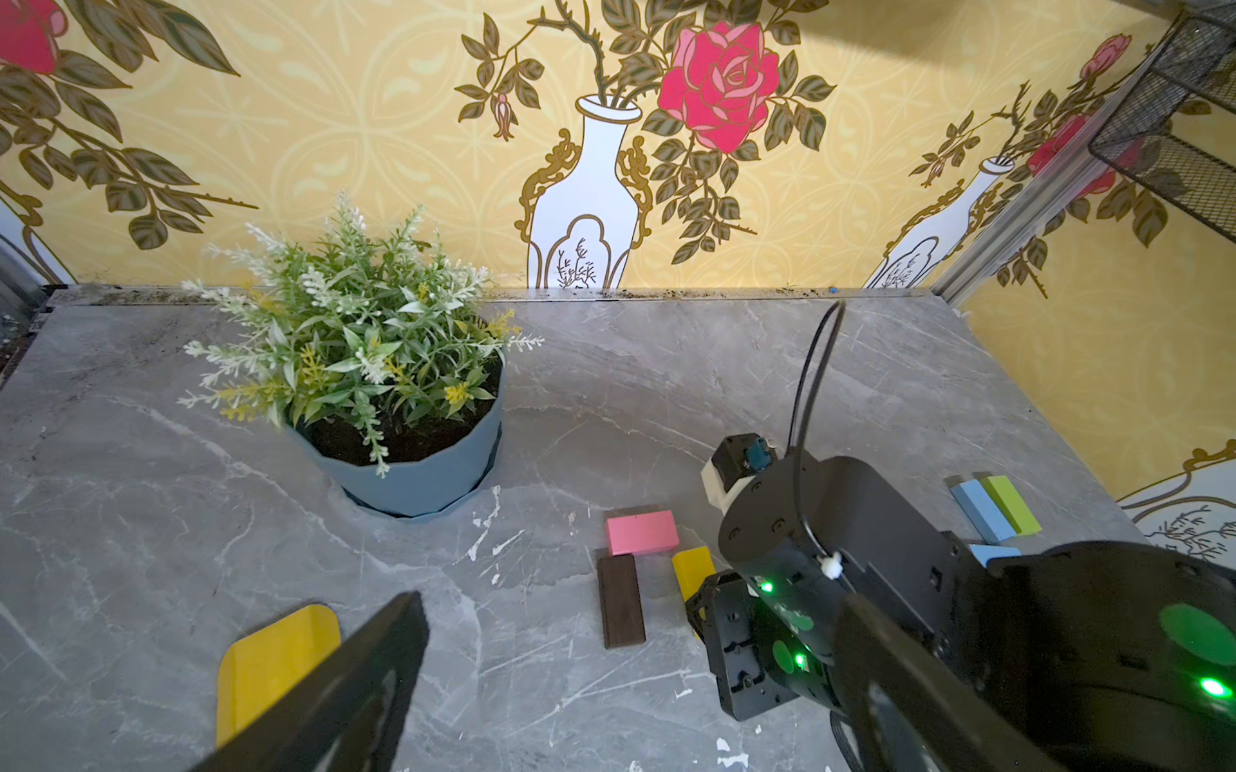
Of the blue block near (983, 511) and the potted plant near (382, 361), the blue block is less tall.
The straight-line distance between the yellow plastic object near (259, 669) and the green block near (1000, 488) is 27 in.
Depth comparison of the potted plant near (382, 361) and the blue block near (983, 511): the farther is the blue block.
